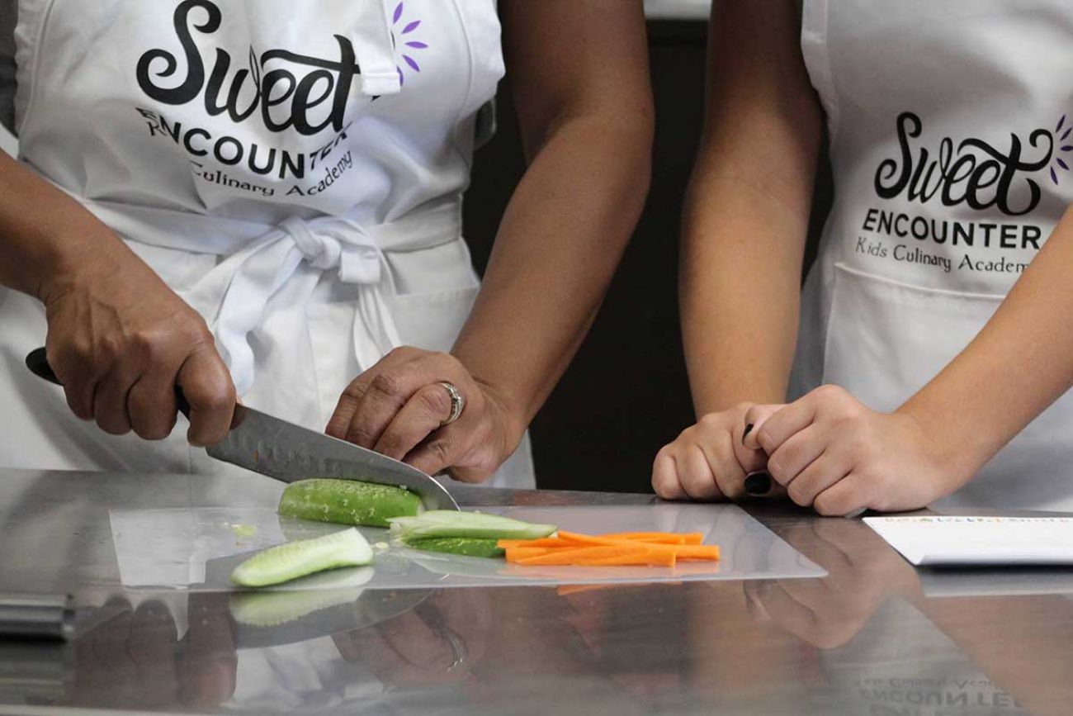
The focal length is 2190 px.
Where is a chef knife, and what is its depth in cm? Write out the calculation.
Pixel: (296, 451)
Edges: (25, 364), (457, 505)
Span in pixels = sqrt((457 - 25)**2 + (505 - 364)**2) = 454 px
Actual span ~ 32.4 cm
Depth = focal length * actual span / span in pixels = 2190 * 32.4 / 454 = 156.3 cm
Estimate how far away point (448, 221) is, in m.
1.84
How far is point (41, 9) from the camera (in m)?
1.67
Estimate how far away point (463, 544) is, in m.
1.43
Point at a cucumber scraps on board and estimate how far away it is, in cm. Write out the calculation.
Pixel: (465, 532)
Edges: (392, 529), (553, 532)
Span in pixels = sqrt((553 - 392)**2 + (532 - 529)**2) = 161 px
Actual span ~ 10.6 cm
Depth = focal length * actual span / span in pixels = 2190 * 10.6 / 161 = 144.2 cm
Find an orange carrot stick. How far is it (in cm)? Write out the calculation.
Pixel: (585, 554)
Edges: (518, 561), (644, 548)
Span in pixels = sqrt((644 - 518)**2 + (561 - 548)**2) = 127 px
Actual span ~ 8.1 cm
Depth = focal length * actual span / span in pixels = 2190 * 8.1 / 127 = 139.7 cm
